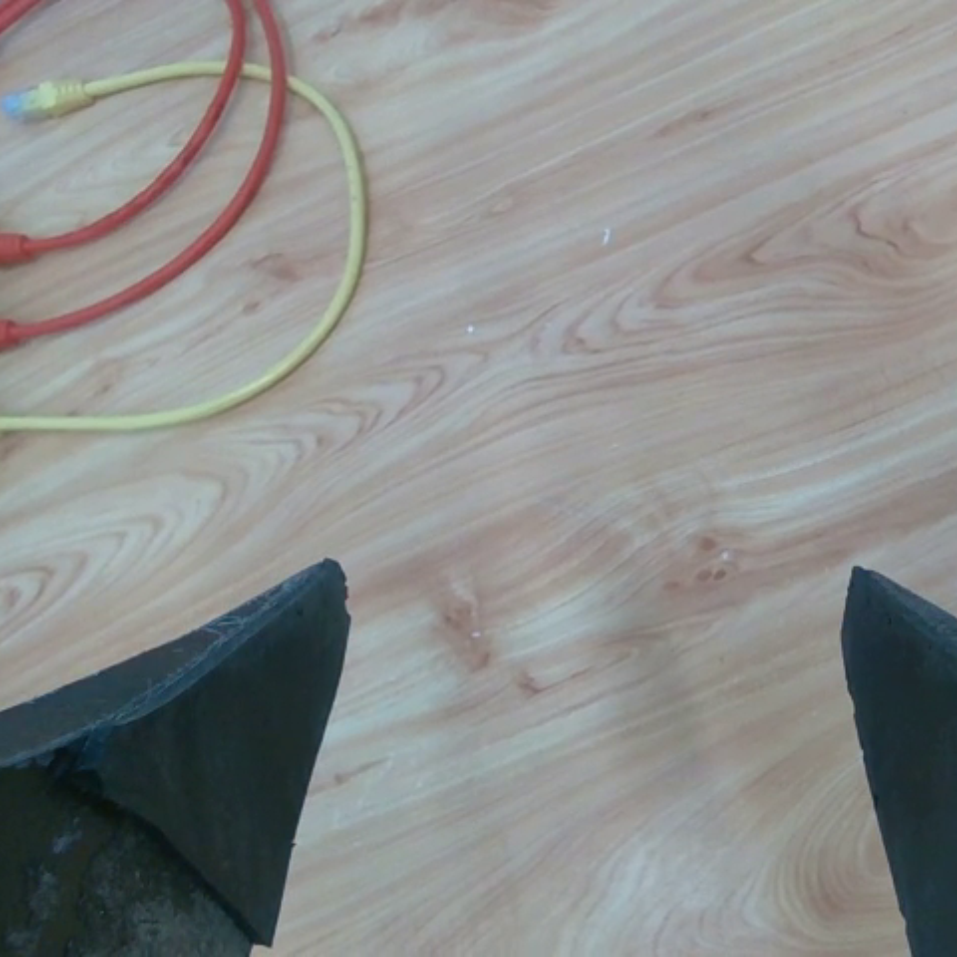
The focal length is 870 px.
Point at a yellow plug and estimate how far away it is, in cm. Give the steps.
Pixel: (58, 98)
Opposite edges: (5, 111), (84, 91)
Size in pixels = sqrt((84 - 5)^2 + (111 - 91)^2) = 81 px
Physical size: about 4.2 cm
Distance = focal length * physical size / size in pixels = 870 * 4.2 / 81 = 45.1 cm
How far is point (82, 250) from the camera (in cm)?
39.7
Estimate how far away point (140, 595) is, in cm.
34.2
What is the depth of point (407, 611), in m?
0.31
